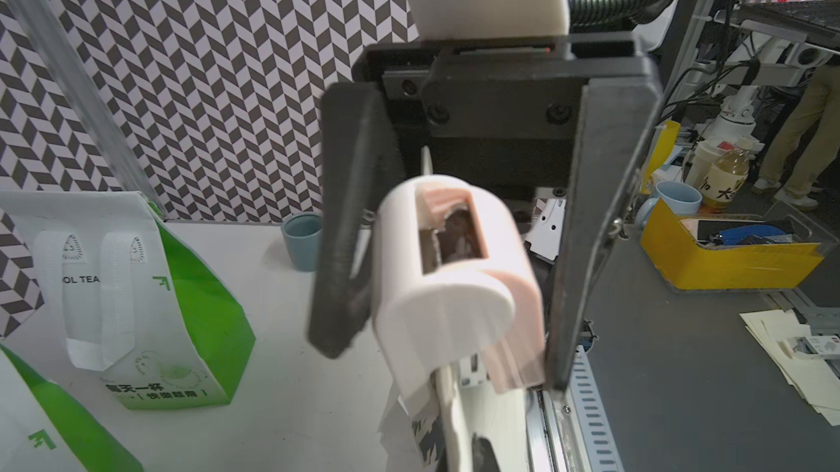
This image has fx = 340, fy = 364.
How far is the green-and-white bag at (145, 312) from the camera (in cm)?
36.0
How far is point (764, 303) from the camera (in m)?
0.61
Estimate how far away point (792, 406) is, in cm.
47.2
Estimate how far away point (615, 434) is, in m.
0.43
